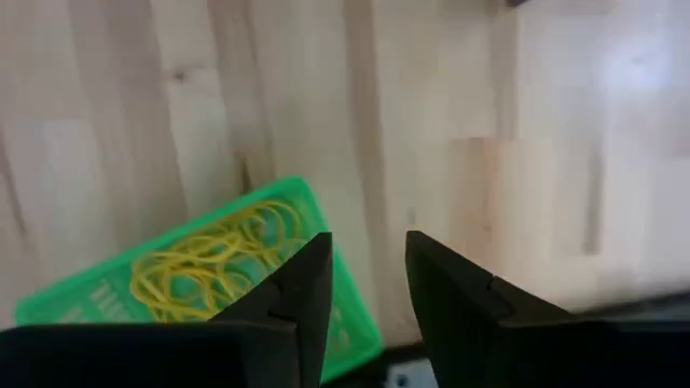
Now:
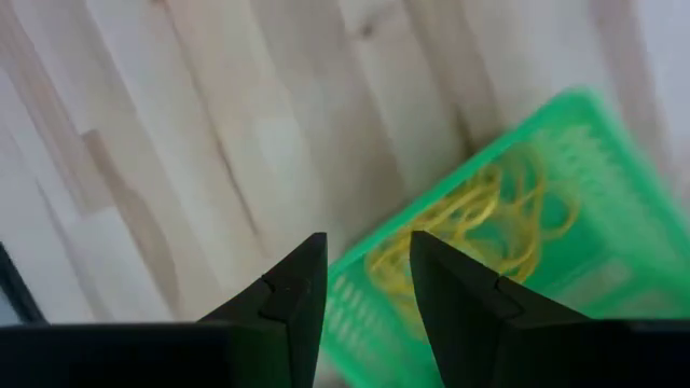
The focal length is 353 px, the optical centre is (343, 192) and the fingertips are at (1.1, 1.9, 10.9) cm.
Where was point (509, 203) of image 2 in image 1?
[267, 246]
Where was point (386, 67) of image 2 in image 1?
[190, 110]
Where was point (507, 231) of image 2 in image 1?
[262, 268]
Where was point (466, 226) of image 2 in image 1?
[226, 259]
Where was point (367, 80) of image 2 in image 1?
[170, 117]
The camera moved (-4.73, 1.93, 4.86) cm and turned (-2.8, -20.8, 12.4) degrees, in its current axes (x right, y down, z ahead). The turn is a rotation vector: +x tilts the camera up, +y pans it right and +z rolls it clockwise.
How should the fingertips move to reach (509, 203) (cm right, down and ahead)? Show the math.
Match in image 1: (267, 246)
Lens distortion: small
Corrected for the turn = (267, 246) rotated by (2.8, 20.8, -12.4) degrees = (407, 229)
Shift in x = 407 - 509 = -102 px
Pixels from centre = 407 - 343 = 64 px
Depth = (focal length * move right - pixels from centre * move ahead) / shift = (353 * (-4.73) - 64 * 4.86) / (-102) = (-1669.69 - 311.04) / (-102) = -1980.73 / (-102) = 19.4 cm
Right of the camera = (x - centre x) * depth / focal length = (509 - 343) * 19.4 / 353 = 9.1 cm
Down from the camera = (y - centre y) * depth / focal length = (203 - 192) * 19.4 / 353 = 0.6 cm
From the fingertips = (right, down, depth) - fingertips = (9.1, 0.6, 19.4) - (1.1, 1.9, 10.9) = (8.0, -1.3, 8.5) cm
Between the fingers? no
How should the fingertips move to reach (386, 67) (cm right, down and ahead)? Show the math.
Match in image 1: (190, 110)
Lens distortion: small
Corrected for the turn = (190, 110) rotated by (2.8, 20.8, -12.4) degrees = (311, 119)
Shift in x = 311 - 386 = -75 px
Pixels from centre = 311 - 343 = -32 px
Depth = (focal length * move right - pixels from centre * move ahead) / shift = (353 * (-4.73) - (-32) * 4.86) / (-75) = (-1669.69 - (-155.52)) / (-75) = -1514.17 / (-75) = 20.2 cm
Right of the camera = (x - centre x) * depth / focal length = (386 - 343) * 20.2 / 353 = 2.5 cm
Down from the camera = (y - centre y) * depth / focal length = (67 - 192) * 20.2 / 353 = -7.2 cm
From the fingertips = (right, down, depth) - fingertips = (2.5, -7.2, 20.2) - (1.1, 1.9, 10.9) = (1.4, -9.1, 9.3) cm
Between the fingers? no
